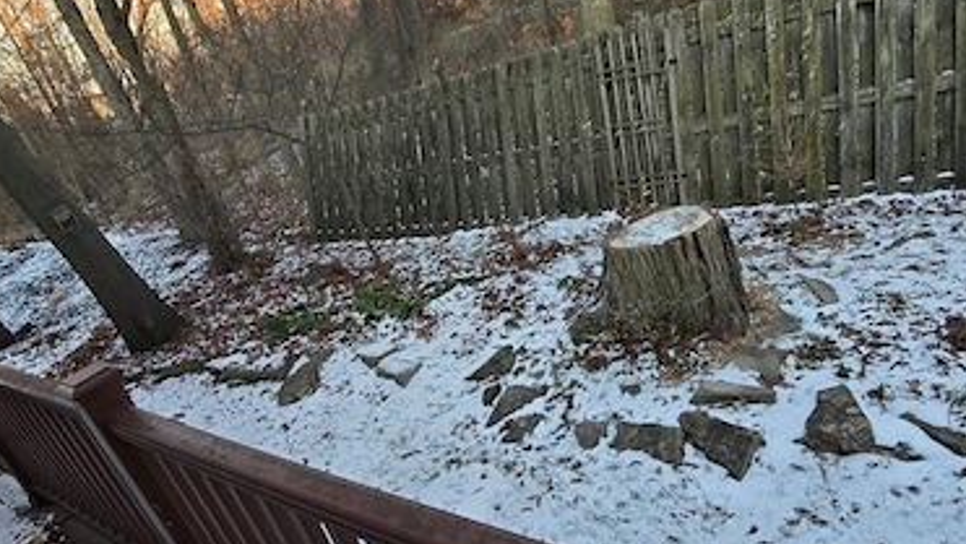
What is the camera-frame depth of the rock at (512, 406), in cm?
354.1
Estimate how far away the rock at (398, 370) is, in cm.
428.1
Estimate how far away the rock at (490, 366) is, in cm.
388.0
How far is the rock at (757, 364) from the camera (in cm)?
313.0
